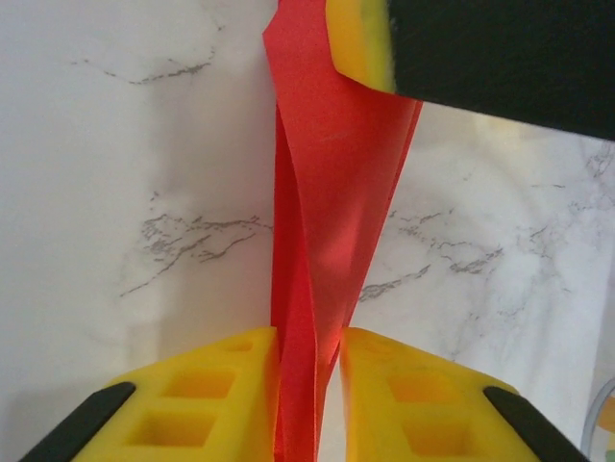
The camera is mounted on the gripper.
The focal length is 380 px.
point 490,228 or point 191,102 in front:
point 191,102
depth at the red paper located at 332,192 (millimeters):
90
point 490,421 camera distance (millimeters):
56
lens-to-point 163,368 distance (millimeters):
70
